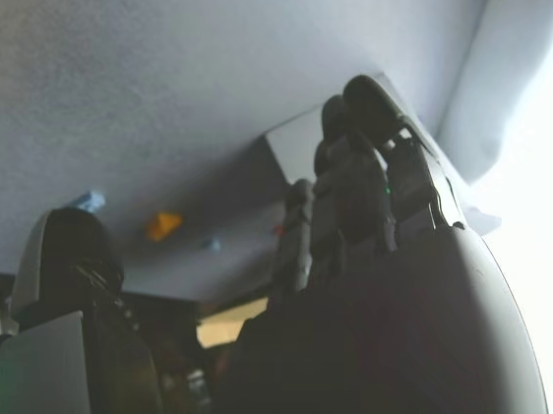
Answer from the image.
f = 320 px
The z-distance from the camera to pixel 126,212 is 39.0 cm.
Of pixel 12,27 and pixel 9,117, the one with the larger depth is pixel 9,117.
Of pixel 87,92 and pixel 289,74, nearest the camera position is pixel 87,92.
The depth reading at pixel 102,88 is 24.7 cm.
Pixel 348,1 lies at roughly 25.9 cm from the camera.
